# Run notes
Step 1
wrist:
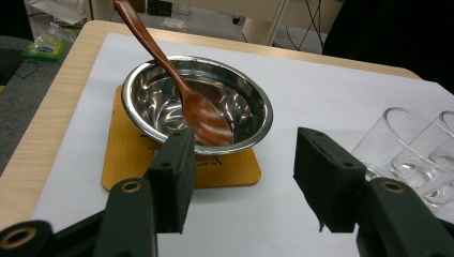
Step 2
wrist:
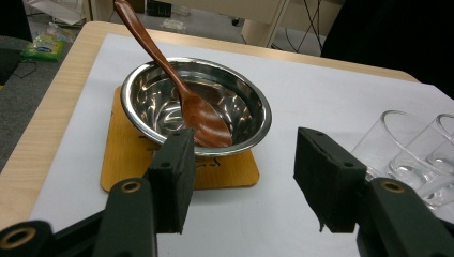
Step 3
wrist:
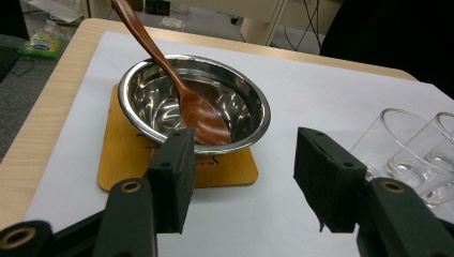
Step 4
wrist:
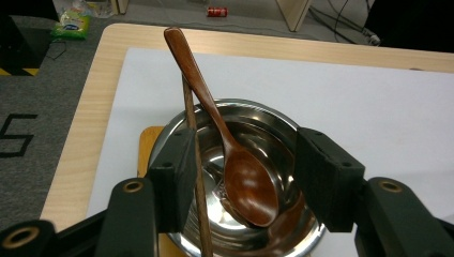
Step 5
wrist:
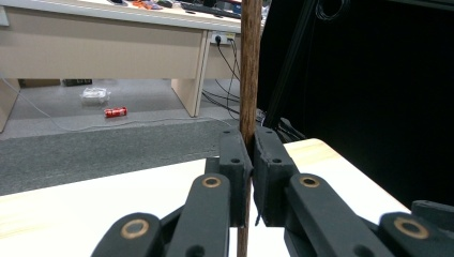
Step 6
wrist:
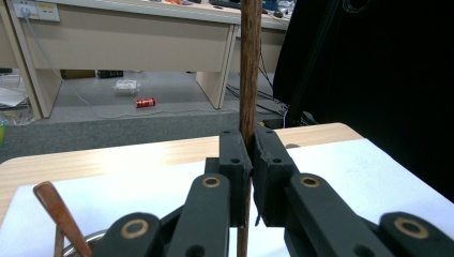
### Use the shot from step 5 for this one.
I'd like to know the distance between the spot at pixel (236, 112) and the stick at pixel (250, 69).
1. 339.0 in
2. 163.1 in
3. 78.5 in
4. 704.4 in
3

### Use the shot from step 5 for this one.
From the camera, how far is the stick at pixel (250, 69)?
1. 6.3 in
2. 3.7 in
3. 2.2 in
2

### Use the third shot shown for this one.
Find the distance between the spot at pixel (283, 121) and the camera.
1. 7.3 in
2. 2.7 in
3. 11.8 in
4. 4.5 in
3

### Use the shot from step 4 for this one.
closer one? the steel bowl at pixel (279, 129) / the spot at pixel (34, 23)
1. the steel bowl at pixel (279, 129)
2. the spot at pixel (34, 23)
1

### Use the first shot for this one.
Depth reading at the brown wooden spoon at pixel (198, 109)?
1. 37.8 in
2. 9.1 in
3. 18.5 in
2

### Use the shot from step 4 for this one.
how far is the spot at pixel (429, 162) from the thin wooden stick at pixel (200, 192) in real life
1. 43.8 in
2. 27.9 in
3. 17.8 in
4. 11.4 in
4

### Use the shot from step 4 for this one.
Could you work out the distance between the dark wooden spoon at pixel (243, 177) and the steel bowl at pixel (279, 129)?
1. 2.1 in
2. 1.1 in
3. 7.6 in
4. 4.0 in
1

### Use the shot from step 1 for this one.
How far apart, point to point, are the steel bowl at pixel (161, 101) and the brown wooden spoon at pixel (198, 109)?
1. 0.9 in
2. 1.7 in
2

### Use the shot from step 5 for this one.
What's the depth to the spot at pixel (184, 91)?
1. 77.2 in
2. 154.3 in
1

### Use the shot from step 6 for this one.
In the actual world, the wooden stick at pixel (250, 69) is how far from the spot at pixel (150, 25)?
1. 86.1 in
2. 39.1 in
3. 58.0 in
3

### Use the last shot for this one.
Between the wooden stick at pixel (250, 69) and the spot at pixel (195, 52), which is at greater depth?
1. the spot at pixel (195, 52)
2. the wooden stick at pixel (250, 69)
1

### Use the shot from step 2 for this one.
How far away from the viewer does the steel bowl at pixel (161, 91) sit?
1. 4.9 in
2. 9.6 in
2

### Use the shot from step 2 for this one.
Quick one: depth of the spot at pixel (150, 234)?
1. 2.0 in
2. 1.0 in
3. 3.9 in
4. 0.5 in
1

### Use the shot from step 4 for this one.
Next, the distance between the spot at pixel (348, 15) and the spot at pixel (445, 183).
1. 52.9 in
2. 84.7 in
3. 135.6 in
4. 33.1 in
2

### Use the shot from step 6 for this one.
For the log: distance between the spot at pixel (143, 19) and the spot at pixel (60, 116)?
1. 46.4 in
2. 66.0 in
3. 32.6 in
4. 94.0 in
3

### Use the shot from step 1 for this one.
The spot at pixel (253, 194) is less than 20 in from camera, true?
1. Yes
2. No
1

